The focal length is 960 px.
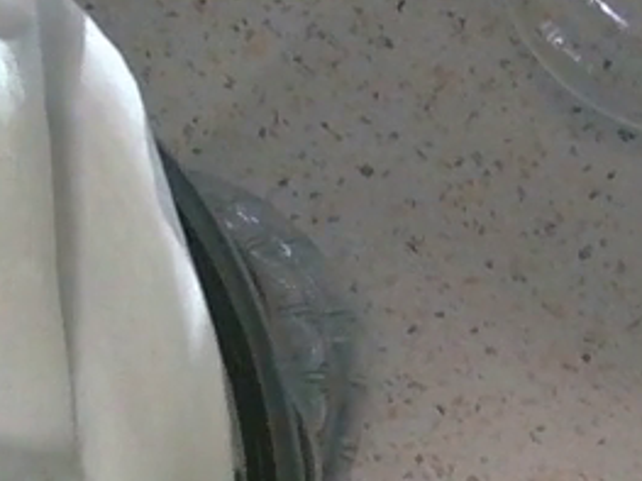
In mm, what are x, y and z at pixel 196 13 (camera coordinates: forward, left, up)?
(273, 35, 65)

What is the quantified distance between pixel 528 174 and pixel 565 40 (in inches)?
1.54

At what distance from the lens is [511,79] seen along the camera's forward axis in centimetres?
26.3

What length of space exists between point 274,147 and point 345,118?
0.84 inches

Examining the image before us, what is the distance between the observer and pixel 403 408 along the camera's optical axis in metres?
0.254

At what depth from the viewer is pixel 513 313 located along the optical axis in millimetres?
255

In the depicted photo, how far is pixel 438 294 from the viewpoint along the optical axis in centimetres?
25.7

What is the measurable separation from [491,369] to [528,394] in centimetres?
1.1

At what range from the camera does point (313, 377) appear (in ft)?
0.844

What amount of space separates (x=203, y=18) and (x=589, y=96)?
11.0 cm

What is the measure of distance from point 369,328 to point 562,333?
5.1 cm

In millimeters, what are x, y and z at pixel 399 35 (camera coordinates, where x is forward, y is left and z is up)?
(267, -22, 57)

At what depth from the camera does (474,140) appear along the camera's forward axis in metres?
0.262

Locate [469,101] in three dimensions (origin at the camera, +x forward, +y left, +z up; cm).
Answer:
(26.3, -4.1, 3.8)

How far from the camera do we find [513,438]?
251 millimetres

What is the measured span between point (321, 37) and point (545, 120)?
0.218 ft

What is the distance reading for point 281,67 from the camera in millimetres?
269

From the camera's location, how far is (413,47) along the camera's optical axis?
0.874ft
